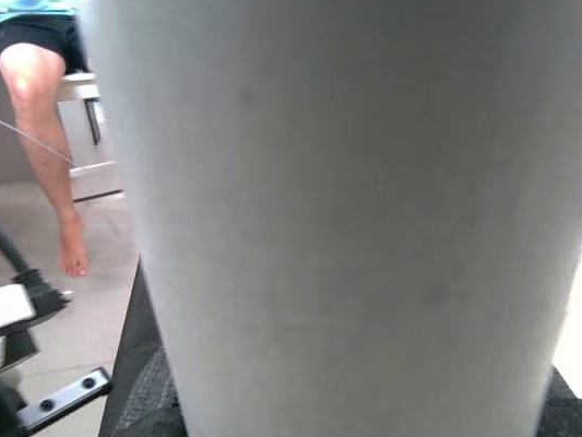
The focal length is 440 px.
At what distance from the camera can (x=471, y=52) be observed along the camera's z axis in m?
0.04

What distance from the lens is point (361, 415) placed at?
0.05 metres

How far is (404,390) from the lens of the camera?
5.1 centimetres

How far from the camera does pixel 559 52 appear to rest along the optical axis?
0.128 ft

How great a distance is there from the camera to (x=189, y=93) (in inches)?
1.73

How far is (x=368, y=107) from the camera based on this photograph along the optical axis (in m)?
0.04

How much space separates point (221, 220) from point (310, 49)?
0.78 inches

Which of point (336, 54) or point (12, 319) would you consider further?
point (12, 319)

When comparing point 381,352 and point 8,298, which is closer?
point 381,352

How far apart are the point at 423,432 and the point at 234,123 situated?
43 millimetres

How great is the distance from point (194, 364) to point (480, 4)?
5.2cm

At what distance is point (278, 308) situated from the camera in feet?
0.17

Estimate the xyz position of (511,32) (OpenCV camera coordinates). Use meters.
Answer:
(0.019, -0.016, 0.038)

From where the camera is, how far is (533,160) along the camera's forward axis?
42mm

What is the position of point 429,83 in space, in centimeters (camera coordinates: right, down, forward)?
(1.2, -1.2, 3.9)

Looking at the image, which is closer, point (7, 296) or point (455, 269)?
point (455, 269)

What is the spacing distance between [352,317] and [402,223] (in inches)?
0.48

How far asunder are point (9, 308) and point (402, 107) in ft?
0.56

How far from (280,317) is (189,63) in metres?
0.03

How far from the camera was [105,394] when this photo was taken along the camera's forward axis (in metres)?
0.23

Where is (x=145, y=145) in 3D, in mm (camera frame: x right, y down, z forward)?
(-16, -8, 48)
